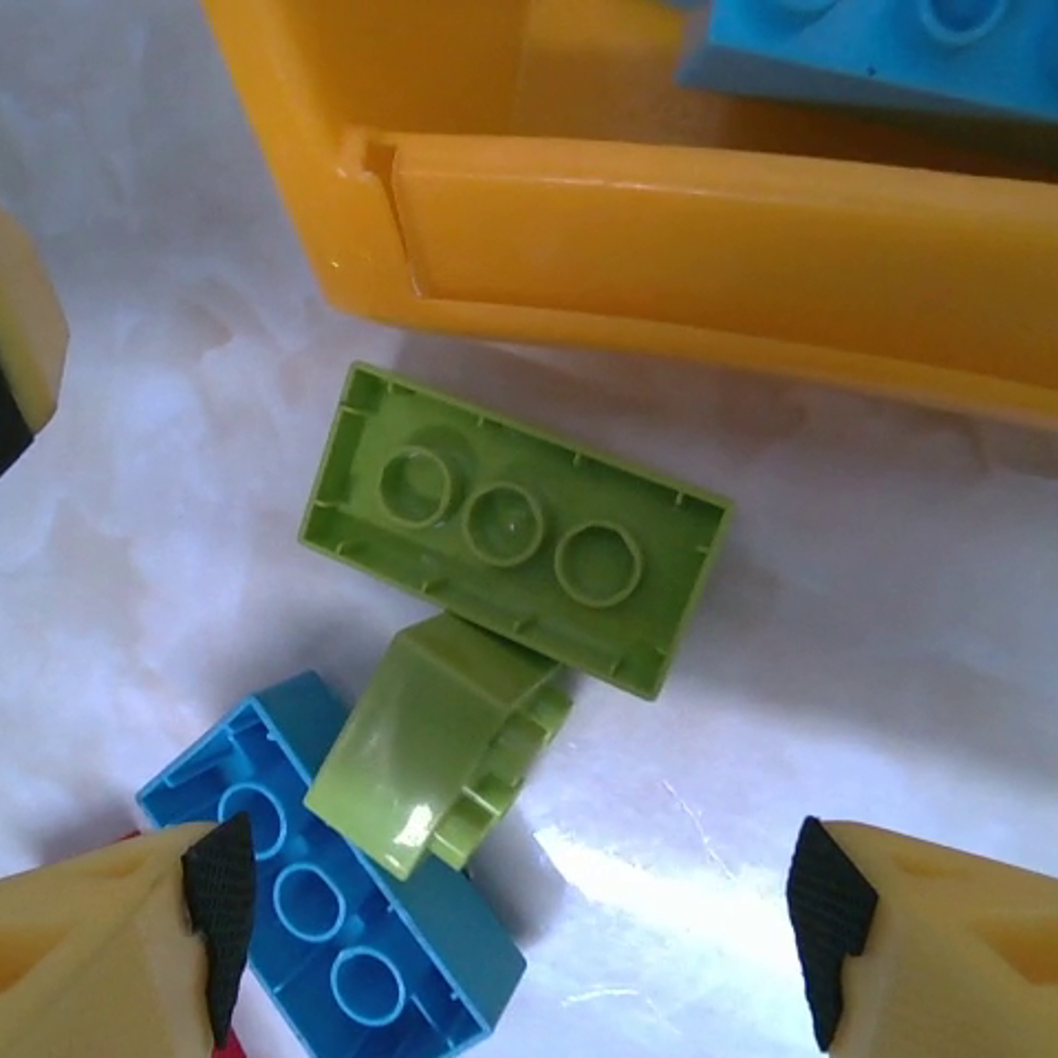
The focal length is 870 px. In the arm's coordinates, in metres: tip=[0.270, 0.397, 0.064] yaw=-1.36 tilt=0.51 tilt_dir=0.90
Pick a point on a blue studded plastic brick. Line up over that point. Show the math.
Blue studded plastic brick: pixel (378, 964)
Spot straight below the gripper: (624, 731)
Gap right in the image: about -0.039 m
Gap up in the image: about -0.040 m
Image right, in the arm's axes = (cos(yaw), sin(yaw)) = (cos(-1.36), sin(-1.36)) = (0.209, -0.978)
Image up, in the arm's axes = (-sin(yaw), cos(yaw)) = (0.978, 0.209)
Move = gap right * image right + gap up * image up = -0.039 * (0.209, -0.978) + (-0.040) * (0.978, 0.209) = (-0.047, 0.030) m
New position = tip + move = (0.270, 0.397) + (-0.047, 0.030) = (0.223, 0.427) m
Distance to move = sqrt((-0.047)^2 + 0.030^2) = 0.056 m
Lined up before moving (within 0.02 m)? 0.056 >= 0.02, so no
